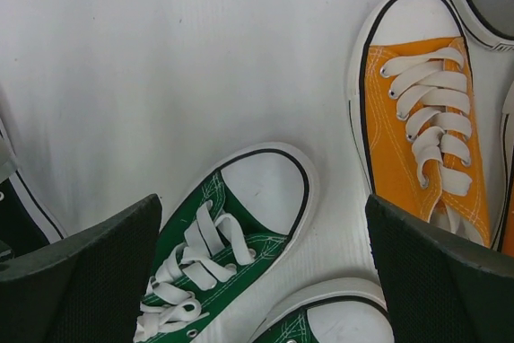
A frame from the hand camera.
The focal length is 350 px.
The green shoe located at (246,215): how far in front of the fingers, along the direction the hand points?
5.1 cm
What's the z-distance of the orange canvas sneaker located at (412,105) from the camera?
23.8 cm
How far across, left or right, is the green shoe located at (246,215) from the jaws?
1.2 cm to the left
Does the end effector need a leftward or rightward shift to align with the orange canvas sneaker located at (412,105)?
right
